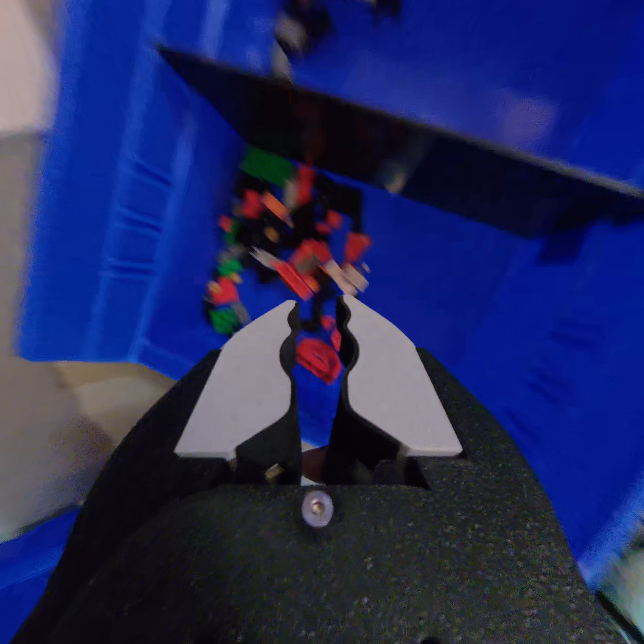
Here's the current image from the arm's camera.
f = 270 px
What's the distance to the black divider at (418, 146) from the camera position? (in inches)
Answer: 4.3 in
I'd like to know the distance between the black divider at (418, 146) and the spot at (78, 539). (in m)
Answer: 0.150 m
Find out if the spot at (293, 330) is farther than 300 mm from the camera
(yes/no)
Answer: No
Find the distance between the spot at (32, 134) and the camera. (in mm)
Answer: 154 mm
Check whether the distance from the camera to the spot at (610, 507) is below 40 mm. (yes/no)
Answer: No
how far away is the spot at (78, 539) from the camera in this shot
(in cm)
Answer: 4.9 cm
